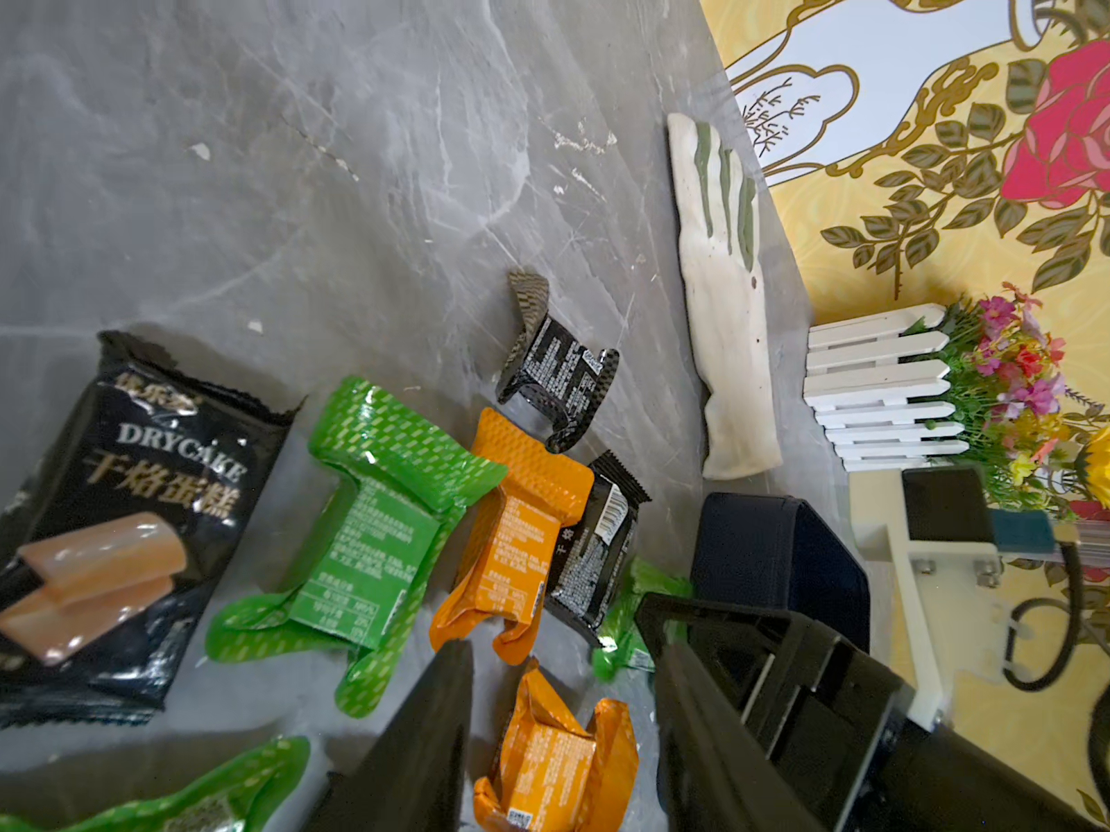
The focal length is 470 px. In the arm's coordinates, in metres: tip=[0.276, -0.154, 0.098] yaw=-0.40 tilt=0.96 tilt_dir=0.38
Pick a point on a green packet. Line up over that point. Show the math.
Green packet: at (347, 602)
Going straight down, the gripper lands at: (386, 598)
Error right in the image ≈ -0.012 m
Error up in the image ≈ 0.001 m
Image right, in the arm's axes = (cos(yaw), sin(yaw)) = (cos(-0.40), sin(-0.40)) = (0.921, -0.389)
Image up, in the arm's axes = (-sin(yaw), cos(yaw)) = (0.389, 0.921)
Move = error right × image right + error up × image up = -0.012 × (0.921, -0.389) + 0.001 × (0.389, 0.921) = (-0.011, 0.006) m
Target = tip + move = (0.276, -0.154) + (-0.011, 0.006) = (0.265, -0.148) m
Length of the move = √((-0.011)² + 0.006²) = 0.013 m
Lined up already (within 0.02 m)? 0.013 < 0.02, so yes
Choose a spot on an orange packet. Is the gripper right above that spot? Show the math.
Orange packet: at (537, 500)
Going straight down, the gripper lands at: (386, 598)
Error right in the image ≈ 0.070 m
Error up in the image ≈ 0.026 m
Image right, in the arm's axes = (cos(yaw), sin(yaw)) = (cos(-0.40), sin(-0.40)) = (0.921, -0.389)
Image up, in the arm's axes = (-sin(yaw), cos(yaw)) = (0.389, 0.921)
Move = error right × image right + error up × image up = 0.070 × (0.921, -0.389) + 0.026 × (0.389, 0.921) = (0.075, -0.003) m
Target = tip + move = (0.276, -0.154) + (0.075, -0.003) = (0.351, -0.157) m
Length of the move = √(0.075² + (-0.003)²) = 0.075 m
Lined up (within 0.02 m)? 0.075 ≥ 0.02, so no
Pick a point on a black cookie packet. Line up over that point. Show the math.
Black cookie packet: at (592, 544)
Going straight down, the gripper lands at: (386, 598)
Error right in the image ≈ 0.099 m
Error up in the image ≈ 0.007 m
Image right, in the arm's axes = (cos(yaw), sin(yaw)) = (cos(-0.40), sin(-0.40)) = (0.921, -0.389)
Image up, in the arm's axes = (-sin(yaw), cos(yaw)) = (0.389, 0.921)
Move = error right × image right + error up × image up = 0.099 × (0.921, -0.389) + 0.007 × (0.389, 0.921) = (0.094, -0.032) m
Target = tip + move = (0.276, -0.154) + (0.094, -0.032) = (0.370, -0.186) m
Length of the move = √(0.094² + (-0.032)²) = 0.099 m
Lined up already (within 0.02 m)? 0.099 ≥ 0.02, so no
